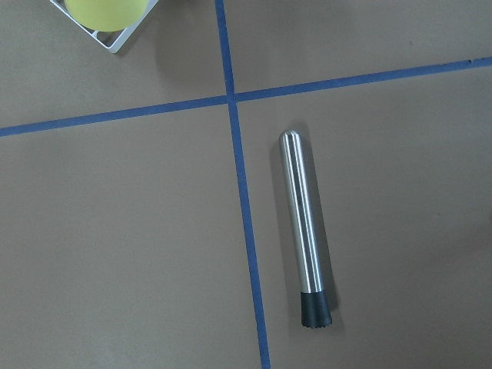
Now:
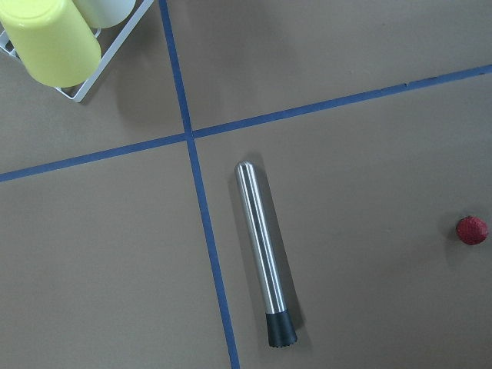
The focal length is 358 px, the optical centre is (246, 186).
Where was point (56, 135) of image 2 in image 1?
[88, 87]
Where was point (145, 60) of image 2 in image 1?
[189, 12]
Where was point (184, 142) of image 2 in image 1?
[226, 105]
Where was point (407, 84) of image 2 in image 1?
[471, 60]
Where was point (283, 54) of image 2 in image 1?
[340, 18]
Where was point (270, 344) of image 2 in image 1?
[304, 324]
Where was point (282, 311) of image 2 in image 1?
[319, 291]
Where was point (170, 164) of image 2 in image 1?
[209, 127]
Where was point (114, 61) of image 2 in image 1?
[155, 10]
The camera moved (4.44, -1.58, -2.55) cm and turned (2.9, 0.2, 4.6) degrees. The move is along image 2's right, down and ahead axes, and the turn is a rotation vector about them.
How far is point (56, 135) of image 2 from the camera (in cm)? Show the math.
Match in image 1: (88, 87)
Lens distortion: small
With the camera's turn undone = (88, 87) rotated by (-2.9, -0.2, -4.6) degrees = (82, 119)
Shift in x = 82 - 56 = 26 px
Pixels from centre = 82 - 246 = -164 px
Depth = (focal length * move right - pixels from centre * move ahead) / shift = (358 * 4.44 - (-164) * (-2.55)) / 26 = (1589.52 - 418.2) / 26 = 1171.32 / 26 = 45.1 cm
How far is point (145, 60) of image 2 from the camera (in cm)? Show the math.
Match in image 1: (189, 12)
Lens distortion: small
With the camera's turn undone = (189, 12) rotated by (-2.9, -0.2, -4.6) degrees = (176, 39)
Shift in x = 176 - 145 = 31 px
Pixels from centre = 176 - 246 = -70 px
Depth = (focal length * move right - pixels from centre * move ahead) / shift = (358 * 4.44 - (-70) * (-2.55)) / 31 = (1589.52 - 178.5) / 31 = 1411.02 / 31 = 45.5 cm
